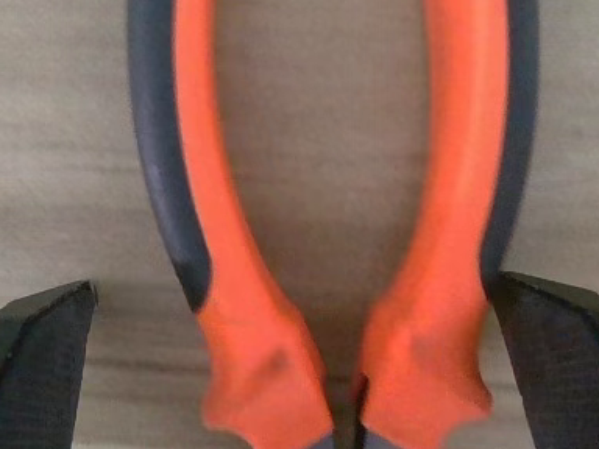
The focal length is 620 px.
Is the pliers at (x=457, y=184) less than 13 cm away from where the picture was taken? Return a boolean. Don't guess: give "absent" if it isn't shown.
true
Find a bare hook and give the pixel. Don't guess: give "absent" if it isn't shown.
absent
